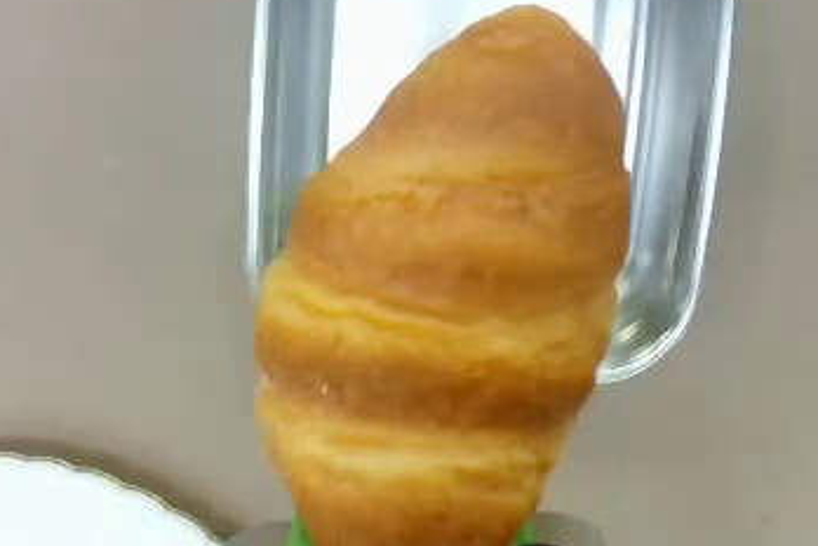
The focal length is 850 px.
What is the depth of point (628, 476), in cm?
30.6
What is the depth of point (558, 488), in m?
0.31
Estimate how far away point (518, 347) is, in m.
0.11
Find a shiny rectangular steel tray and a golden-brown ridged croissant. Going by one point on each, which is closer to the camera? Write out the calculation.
Shiny rectangular steel tray: at (678, 17), depth ≈ 24.0 cm
Golden-brown ridged croissant: at (443, 302), depth ≈ 10.7 cm
Depths: 10.7 < 24.0
Closer: golden-brown ridged croissant
